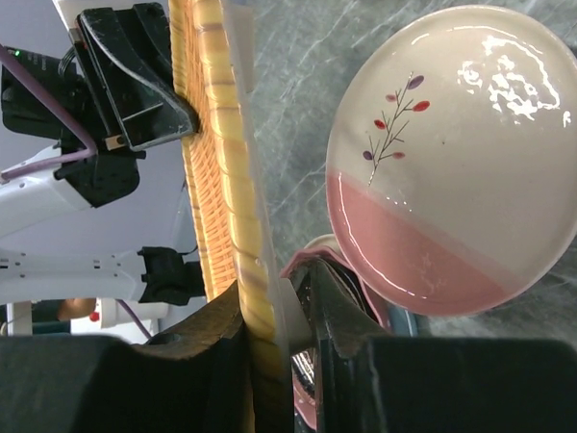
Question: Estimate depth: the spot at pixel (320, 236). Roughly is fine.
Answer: Maybe 45 centimetres.

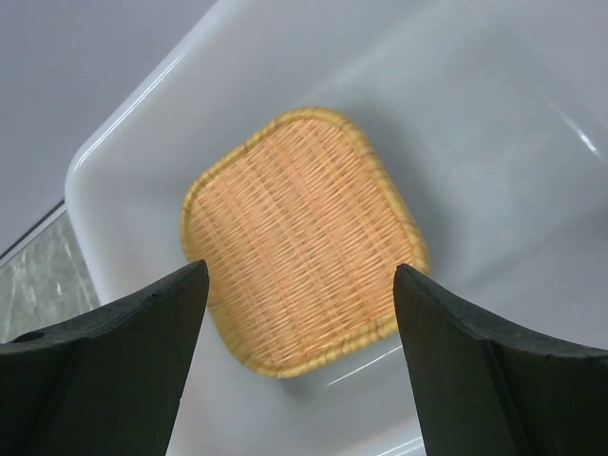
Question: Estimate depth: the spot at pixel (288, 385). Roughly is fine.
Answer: Maybe 35 centimetres.

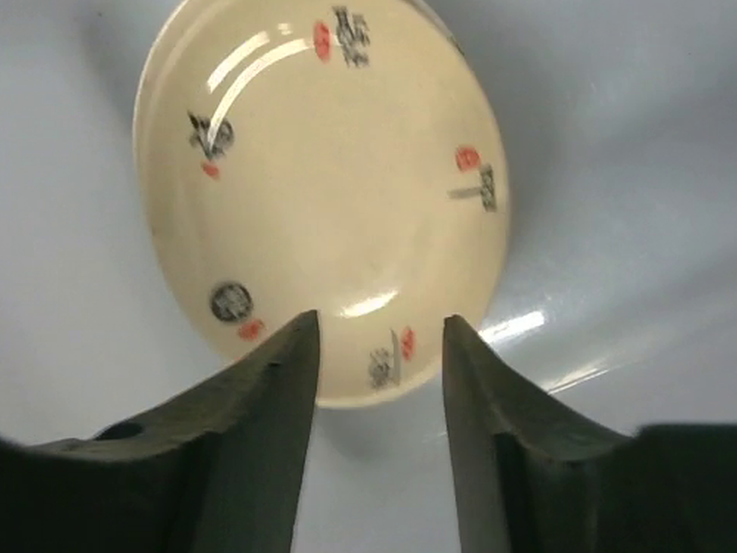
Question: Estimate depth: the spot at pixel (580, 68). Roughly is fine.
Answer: Maybe 18 centimetres.

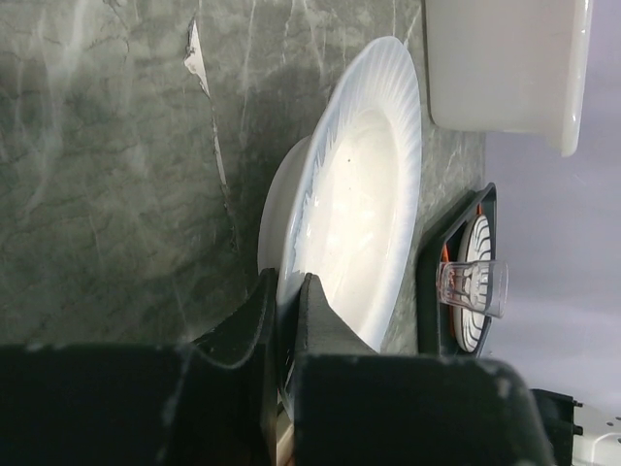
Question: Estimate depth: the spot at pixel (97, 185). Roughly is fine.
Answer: Maybe 12 centimetres.

